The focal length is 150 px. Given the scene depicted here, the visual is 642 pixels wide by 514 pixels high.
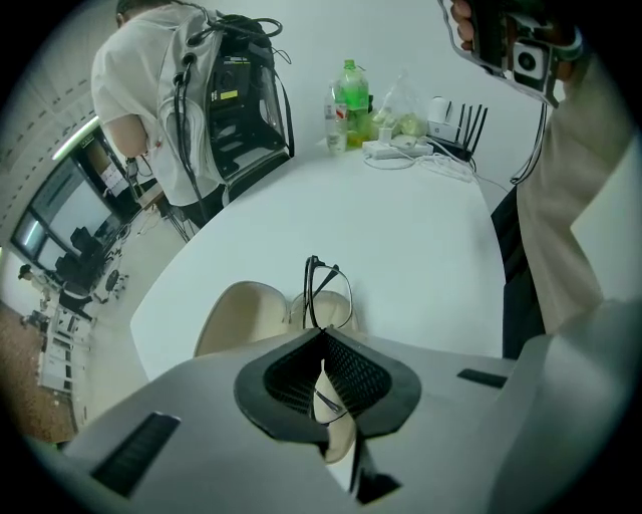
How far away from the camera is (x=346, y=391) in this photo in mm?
77

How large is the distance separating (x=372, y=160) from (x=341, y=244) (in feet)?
1.094

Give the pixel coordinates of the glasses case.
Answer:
[245, 315]

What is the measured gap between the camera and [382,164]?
37.2 cm

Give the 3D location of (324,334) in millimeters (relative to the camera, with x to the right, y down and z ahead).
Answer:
(2, 55, 97)

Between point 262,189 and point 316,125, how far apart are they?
0.671 m

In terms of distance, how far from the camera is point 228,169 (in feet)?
1.030

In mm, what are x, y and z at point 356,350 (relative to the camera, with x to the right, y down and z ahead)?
(19, 51, 72)

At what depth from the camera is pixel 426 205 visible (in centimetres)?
26.2

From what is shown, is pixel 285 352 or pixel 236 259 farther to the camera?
pixel 236 259

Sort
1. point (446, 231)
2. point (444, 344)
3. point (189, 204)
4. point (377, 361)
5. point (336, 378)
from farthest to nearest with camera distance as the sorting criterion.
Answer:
point (189, 204), point (446, 231), point (444, 344), point (336, 378), point (377, 361)

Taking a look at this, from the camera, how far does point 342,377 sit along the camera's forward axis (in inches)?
3.19

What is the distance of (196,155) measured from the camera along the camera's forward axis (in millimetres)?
233

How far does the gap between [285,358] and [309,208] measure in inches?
10.42

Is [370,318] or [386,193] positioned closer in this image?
[370,318]

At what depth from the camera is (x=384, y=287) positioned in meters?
0.182

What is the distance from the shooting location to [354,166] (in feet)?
1.237

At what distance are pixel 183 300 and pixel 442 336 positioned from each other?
1.271ft
